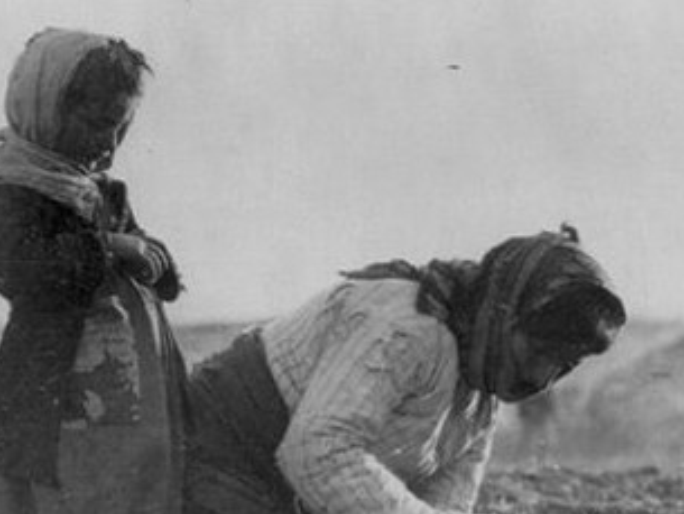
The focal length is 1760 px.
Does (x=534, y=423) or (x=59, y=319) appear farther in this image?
(x=534, y=423)

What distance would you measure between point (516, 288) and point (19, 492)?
1.35m

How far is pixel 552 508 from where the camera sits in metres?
7.93

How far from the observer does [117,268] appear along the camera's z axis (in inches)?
167

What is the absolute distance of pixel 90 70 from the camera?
4.26m

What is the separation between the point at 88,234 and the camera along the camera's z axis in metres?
4.12

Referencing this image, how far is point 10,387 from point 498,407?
121cm

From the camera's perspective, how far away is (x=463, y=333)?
4131 mm

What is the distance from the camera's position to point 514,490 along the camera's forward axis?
8.65m

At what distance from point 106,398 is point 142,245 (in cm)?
39

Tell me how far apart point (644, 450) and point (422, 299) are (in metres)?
9.36

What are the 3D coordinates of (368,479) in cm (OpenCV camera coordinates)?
(6, 50, 395)

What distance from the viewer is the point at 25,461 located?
13.6ft

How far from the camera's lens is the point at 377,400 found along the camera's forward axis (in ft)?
13.1

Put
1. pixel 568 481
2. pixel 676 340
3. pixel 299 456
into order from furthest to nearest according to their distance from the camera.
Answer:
pixel 676 340 → pixel 568 481 → pixel 299 456

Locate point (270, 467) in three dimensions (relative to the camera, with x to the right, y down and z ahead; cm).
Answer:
(-18, 52, 432)

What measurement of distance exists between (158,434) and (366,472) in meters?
0.53

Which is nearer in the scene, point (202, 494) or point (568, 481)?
point (202, 494)

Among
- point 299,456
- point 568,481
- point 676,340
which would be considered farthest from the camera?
point 676,340

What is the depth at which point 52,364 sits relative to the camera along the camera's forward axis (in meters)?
4.10

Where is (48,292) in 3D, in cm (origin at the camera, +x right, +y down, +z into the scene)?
(-68, 8, 408)

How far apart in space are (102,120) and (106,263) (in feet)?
1.30
